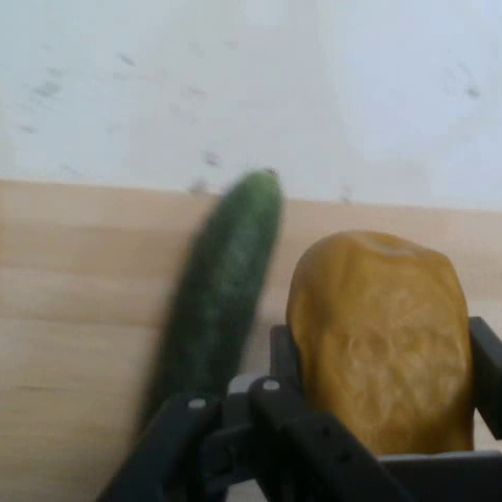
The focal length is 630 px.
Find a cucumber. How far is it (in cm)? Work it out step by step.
Pixel: (223, 283)
Edge pixels: (172, 296), (253, 321)
Apparent size = √((253 − 172)² + (321 − 296)²) = 85 px
Real size ≈ 3.9 cm
Depth = focal length × real size / apparent size = 630 × 3.9 / 85 = 28.9 cm
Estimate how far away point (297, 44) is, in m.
0.384
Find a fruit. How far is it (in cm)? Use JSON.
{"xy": [382, 335], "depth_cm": 15.9}
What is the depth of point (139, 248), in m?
0.332
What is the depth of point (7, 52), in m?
0.381
